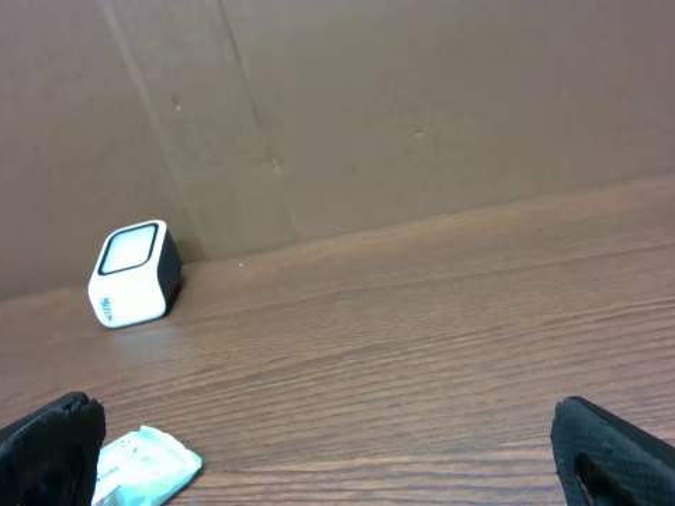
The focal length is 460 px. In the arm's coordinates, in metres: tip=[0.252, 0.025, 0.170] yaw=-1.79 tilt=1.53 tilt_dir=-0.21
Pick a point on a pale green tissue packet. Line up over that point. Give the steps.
Pale green tissue packet: pixel (148, 465)
Going straight down, the gripper lands: below the picture
Gap right in the picture ≈ -0.179 m
Gap up in the picture ≈ 0.147 m
Picture right, in the arm's axes = (cos(yaw), sin(yaw)) = (cos(-1.79), sin(-1.79)) = (-0.217, -0.976)
Picture up, in the arm's axes = (-sin(yaw), cos(yaw)) = (0.976, -0.217)
Move = gap right × picture right + gap up × picture up = -0.179 × (-0.217, -0.976) + 0.147 × (0.976, -0.217) = (0.182, 0.143) m
Target = tip + move = (0.252, 0.025) + (0.182, 0.143) = (0.434, 0.168) m
Distance to move = √(0.182² + 0.143²) = 0.231 m
Already lined up (within 0.02 m)? 0.231 ≥ 0.02, so no
